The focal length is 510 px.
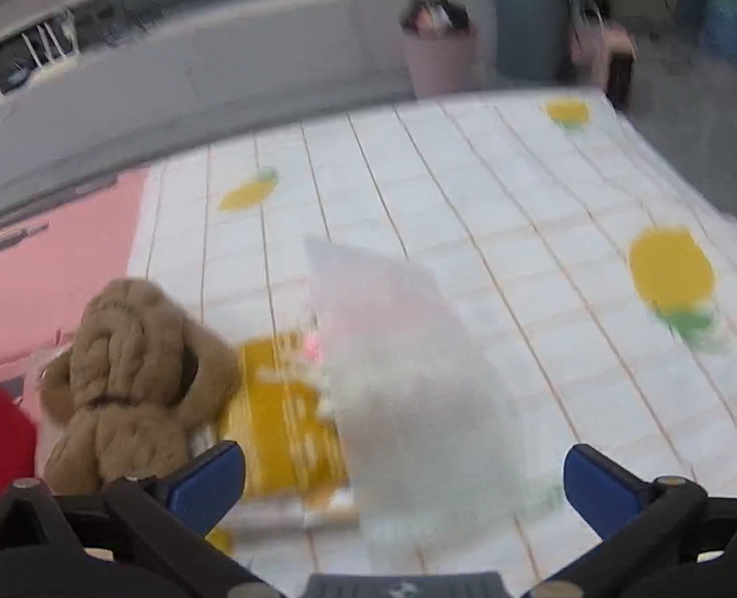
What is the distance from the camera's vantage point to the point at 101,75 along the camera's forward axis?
1359mm

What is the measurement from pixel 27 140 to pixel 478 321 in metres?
1.758

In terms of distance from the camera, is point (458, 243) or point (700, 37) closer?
point (458, 243)

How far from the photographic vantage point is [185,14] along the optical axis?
146.9 cm

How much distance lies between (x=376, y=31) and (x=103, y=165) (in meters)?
0.947

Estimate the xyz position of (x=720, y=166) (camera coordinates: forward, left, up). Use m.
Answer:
(1.148, -0.961, 0.383)

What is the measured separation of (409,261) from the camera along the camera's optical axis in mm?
353

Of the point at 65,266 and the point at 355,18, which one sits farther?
the point at 355,18

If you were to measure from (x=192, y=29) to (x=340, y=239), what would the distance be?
53.16 inches

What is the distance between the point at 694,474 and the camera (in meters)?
0.220

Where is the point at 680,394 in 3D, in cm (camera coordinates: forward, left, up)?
(25.4, -17.9, -5.4)

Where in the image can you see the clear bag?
[414,399]

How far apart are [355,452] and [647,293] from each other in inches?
8.82

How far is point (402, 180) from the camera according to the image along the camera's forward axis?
422mm

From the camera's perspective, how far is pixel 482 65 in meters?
1.546

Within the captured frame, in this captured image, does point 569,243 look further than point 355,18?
No

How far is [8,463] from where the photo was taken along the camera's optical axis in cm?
24.0

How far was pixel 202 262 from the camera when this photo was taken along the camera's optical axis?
38.0cm
